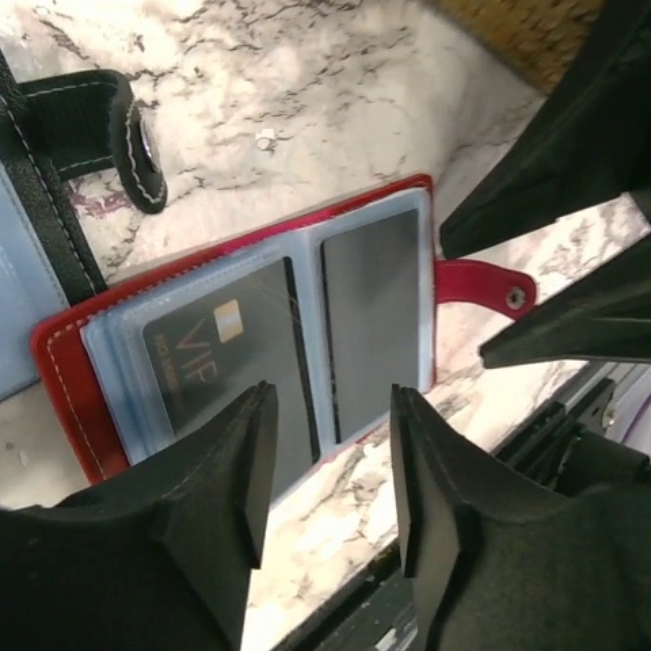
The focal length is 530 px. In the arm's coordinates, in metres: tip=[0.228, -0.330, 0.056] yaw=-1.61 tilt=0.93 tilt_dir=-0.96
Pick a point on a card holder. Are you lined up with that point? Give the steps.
Card holder: pixel (101, 358)
Where the gripper would land, going straight down: (263, 366)
Gap right in the picture ≈ -0.048 m
Gap up in the picture ≈ 0.019 m
Picture right, in the arm's axes = (cos(yaw), sin(yaw)) = (cos(-1.61), sin(-1.61)) = (-0.039, -0.999)
Picture up, in the arm's axes = (-sin(yaw), cos(yaw)) = (0.999, -0.039)
Move = gap right · picture right + gap up · picture up = -0.048 · (-0.039, -0.999) + 0.019 · (0.999, -0.039) = (0.021, 0.047) m
Target = tip + move = (0.228, -0.330) + (0.021, 0.047) = (0.249, -0.283) m
Distance to move = √(0.021² + 0.047²) = 0.051 m
Lined up (within 0.02 m)? 0.051 ≥ 0.02, so no
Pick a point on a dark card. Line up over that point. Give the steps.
Dark card: pixel (369, 261)
Where the gripper would land, going straight down: (263, 366)
Gap right in the picture ≈ 0.049 m
Gap up in the picture ≈ 0.026 m
Picture right, in the arm's axes = (cos(yaw), sin(yaw)) = (cos(-1.61), sin(-1.61)) = (-0.039, -0.999)
Picture up, in the arm's axes = (-sin(yaw), cos(yaw)) = (0.999, -0.039)
Move = gap right · picture right + gap up · picture up = 0.049 · (-0.039, -0.999) + 0.026 · (0.999, -0.039) = (0.024, -0.050) m
Target = tip + move = (0.228, -0.330) + (0.024, -0.050) = (0.252, -0.380) m
Distance to move = √(0.024² + (-0.050)²) = 0.055 m
Lined up already (within 0.02 m)? 0.055 ≥ 0.02, so no
